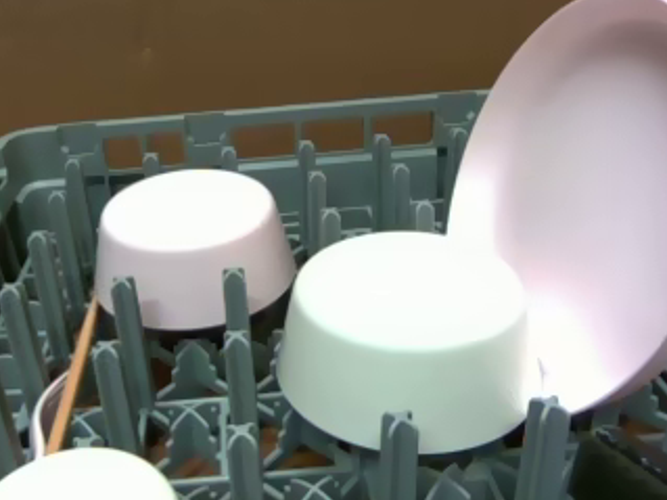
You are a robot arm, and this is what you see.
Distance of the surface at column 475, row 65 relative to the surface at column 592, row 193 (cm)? Around 28.5 centimetres.
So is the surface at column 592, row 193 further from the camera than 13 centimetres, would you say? Yep.
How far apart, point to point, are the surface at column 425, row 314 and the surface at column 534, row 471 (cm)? Around 6.8 centimetres.
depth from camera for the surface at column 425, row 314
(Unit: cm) Around 28.1 centimetres.
